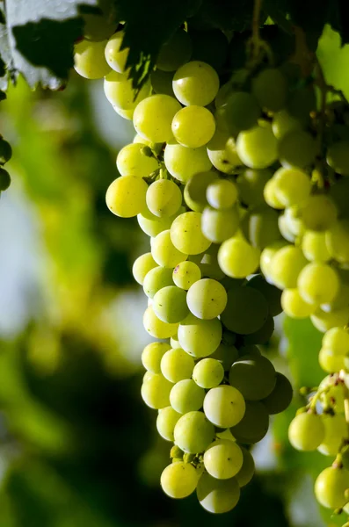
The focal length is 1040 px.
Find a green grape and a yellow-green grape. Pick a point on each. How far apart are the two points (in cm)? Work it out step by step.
Green grape: pixel (244, 310), depth ~ 35.3 cm
Yellow-green grape: pixel (156, 117), depth ~ 34.7 cm
Offset in the image plane ~ 7.2 cm
Depth offset = 35.3 - 34.7 = 0.6 cm
Distance = sqrt(offset in the image plane**2 + depth offset**2) = sqrt(7.2**2 + 0.6**2) = 7.2 cm
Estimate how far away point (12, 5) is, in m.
0.34
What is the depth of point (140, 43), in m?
0.33
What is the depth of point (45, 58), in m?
0.33
